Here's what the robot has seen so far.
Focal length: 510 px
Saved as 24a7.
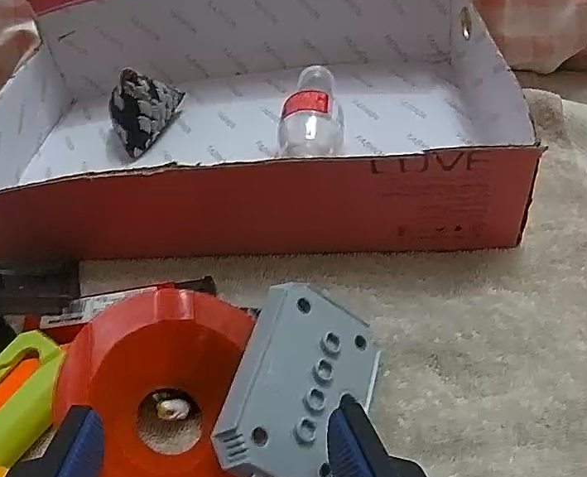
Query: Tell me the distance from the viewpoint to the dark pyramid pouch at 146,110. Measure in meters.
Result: 0.268
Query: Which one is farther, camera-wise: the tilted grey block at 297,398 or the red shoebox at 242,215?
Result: red shoebox
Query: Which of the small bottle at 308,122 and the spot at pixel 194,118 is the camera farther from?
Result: spot at pixel 194,118
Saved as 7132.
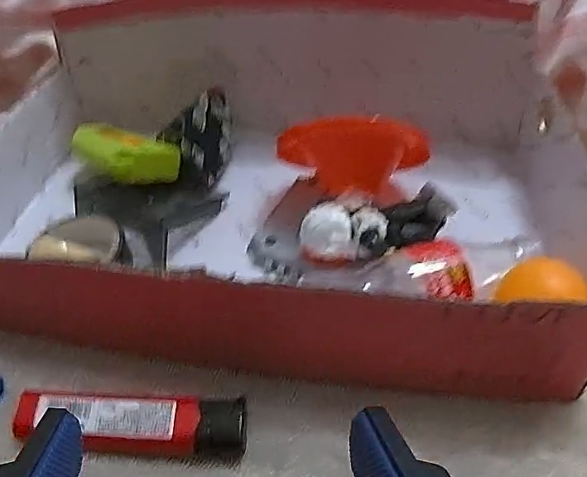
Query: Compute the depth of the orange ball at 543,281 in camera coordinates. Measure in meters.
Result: 0.158
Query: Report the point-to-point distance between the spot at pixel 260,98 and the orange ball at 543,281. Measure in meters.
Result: 0.192
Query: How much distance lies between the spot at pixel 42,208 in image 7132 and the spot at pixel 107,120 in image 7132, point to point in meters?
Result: 0.080
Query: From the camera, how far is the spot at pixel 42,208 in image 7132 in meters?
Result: 0.261
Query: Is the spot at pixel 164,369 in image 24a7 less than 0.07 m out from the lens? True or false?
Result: false
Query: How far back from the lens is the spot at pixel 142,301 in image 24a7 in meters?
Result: 0.140
